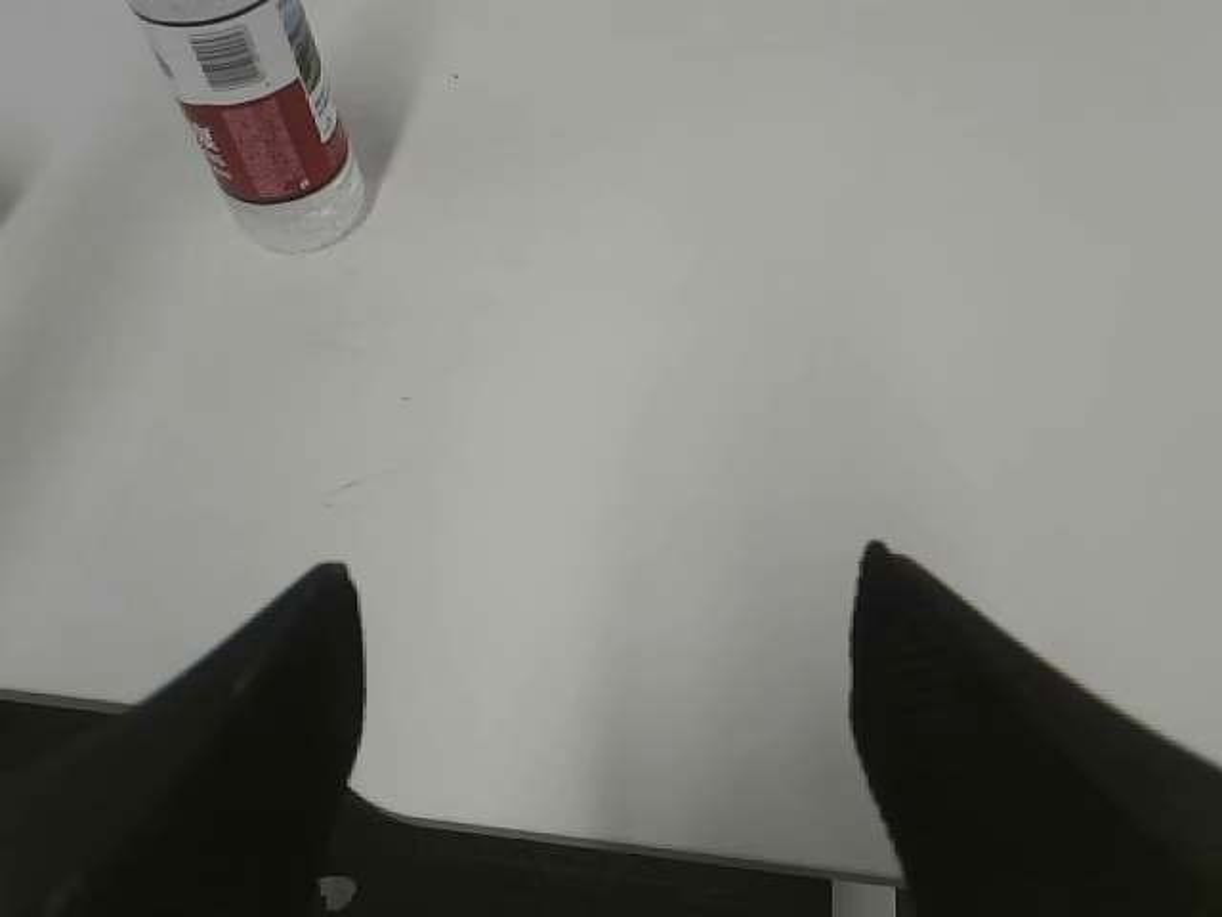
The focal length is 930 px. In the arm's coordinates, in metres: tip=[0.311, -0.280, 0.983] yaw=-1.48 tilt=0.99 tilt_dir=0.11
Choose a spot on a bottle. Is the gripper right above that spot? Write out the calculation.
Bottle: pixel (264, 119)
Where the gripper would land: (616, 865)
Offset right in the image ≈ -0.139 m
Offset up in the image ≈ 0.273 m
Image right, in the arm's axes = (cos(yaw), sin(yaw)) = (cos(-1.48), sin(-1.48)) = (0.091, -0.996)
Image up, in the arm's axes = (-sin(yaw), cos(yaw)) = (0.996, 0.091)
Move = offset right × image right + offset up × image up = -0.139 × (0.091, -0.996) + 0.273 × (0.996, 0.091) = (0.259, 0.163) m
Target = tip + move = (0.311, -0.280) + (0.259, 0.163) = (0.570, -0.117) m
Length of the move = √(0.259² + 0.163²) = 0.306 m
Lined up (within 0.02 m)? 0.306 ≥ 0.02, so no
